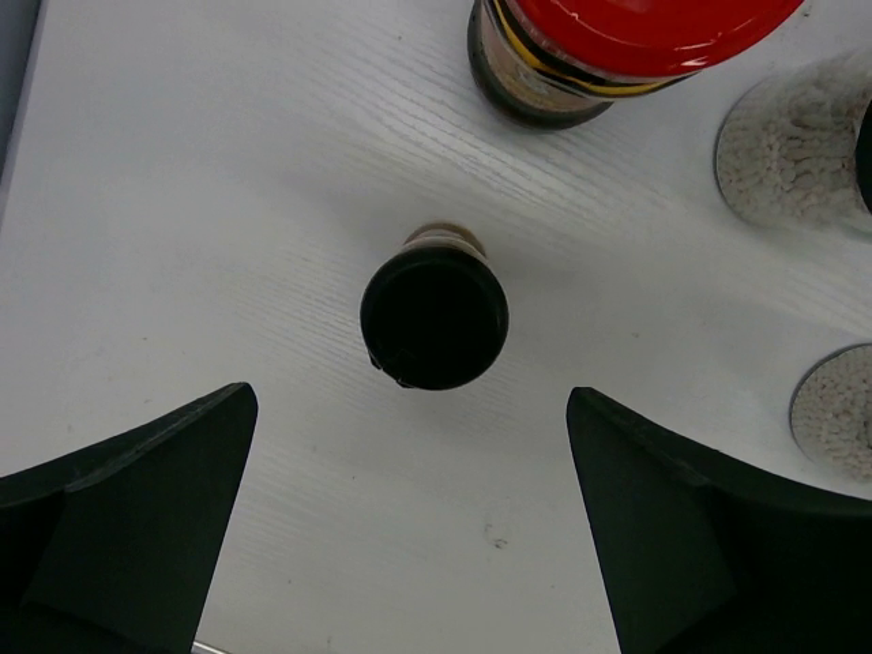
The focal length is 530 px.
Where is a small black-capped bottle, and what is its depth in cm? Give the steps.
Position in the image: (436, 324)
Endpoints: (401, 249), (464, 383)
Apparent size = √((464 − 401)² + (383 − 249)²) = 148 px
Physical size ≈ 4.0 cm
Depth = focal length × physical size ÷ apparent size = 530 × 4.0 ÷ 148 = 14.3 cm
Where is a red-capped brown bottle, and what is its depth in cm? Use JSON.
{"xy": [598, 60], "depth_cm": 9.8}
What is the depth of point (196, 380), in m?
0.262
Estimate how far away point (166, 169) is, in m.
0.236
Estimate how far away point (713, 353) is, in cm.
24.8
